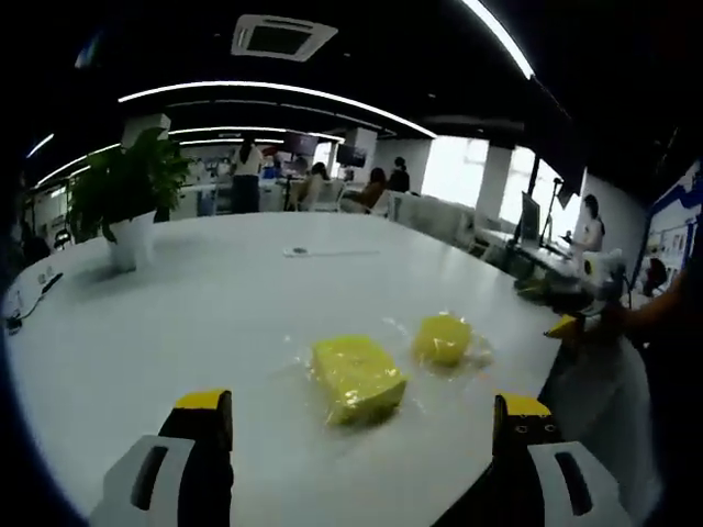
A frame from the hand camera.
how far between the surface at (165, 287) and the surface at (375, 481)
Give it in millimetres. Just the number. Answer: 458
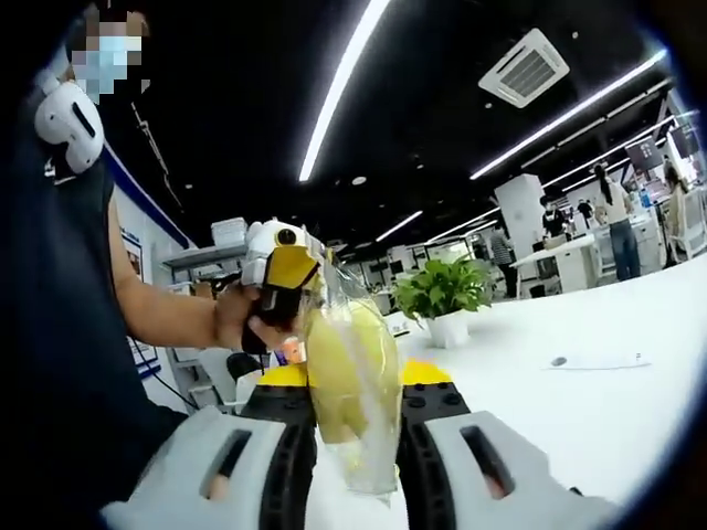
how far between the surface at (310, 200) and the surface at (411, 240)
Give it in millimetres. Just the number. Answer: 2985
